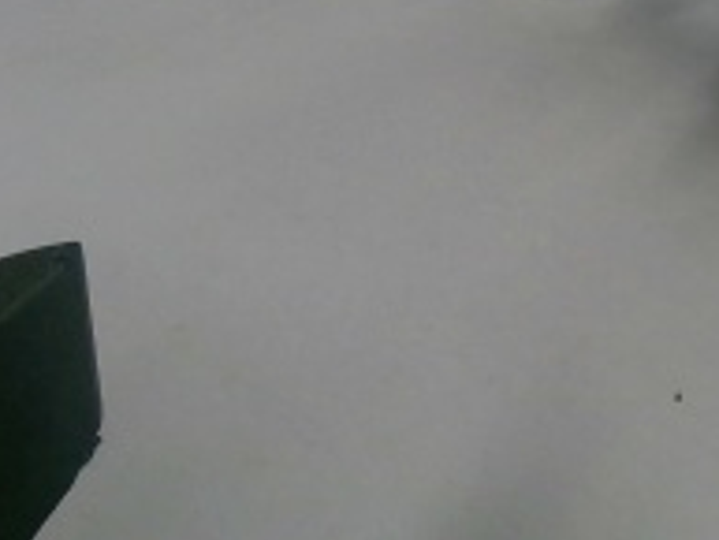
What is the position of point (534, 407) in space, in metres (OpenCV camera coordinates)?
(0.044, 0.034, 0.202)

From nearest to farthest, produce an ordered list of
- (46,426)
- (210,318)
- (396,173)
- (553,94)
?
(46,426)
(210,318)
(396,173)
(553,94)

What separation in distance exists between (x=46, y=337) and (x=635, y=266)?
200mm

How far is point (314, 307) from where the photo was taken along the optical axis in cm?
21.2

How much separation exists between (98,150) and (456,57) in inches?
5.67

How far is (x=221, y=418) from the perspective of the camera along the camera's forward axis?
0.606 feet

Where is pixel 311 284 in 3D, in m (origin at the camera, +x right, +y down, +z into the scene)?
(-0.012, 0.004, 0.217)

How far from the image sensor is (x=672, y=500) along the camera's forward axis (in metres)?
0.191

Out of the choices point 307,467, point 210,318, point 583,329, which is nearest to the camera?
point 307,467

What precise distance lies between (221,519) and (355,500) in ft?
0.093

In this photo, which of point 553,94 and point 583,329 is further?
point 553,94

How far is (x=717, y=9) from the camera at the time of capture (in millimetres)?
395

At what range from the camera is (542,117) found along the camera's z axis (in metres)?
0.295

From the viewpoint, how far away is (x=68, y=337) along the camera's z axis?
0.087 m

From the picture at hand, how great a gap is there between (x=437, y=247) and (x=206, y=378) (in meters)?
0.080

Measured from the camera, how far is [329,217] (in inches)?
9.28

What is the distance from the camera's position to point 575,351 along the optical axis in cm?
21.8

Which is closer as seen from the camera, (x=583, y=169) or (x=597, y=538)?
(x=597, y=538)

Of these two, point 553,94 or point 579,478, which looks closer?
point 579,478

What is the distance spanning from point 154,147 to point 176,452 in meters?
0.102

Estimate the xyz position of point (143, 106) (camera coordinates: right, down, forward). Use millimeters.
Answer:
(-67, -51, 255)

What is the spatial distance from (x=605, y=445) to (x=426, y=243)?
0.246ft

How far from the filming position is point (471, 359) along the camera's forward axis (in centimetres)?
20.9
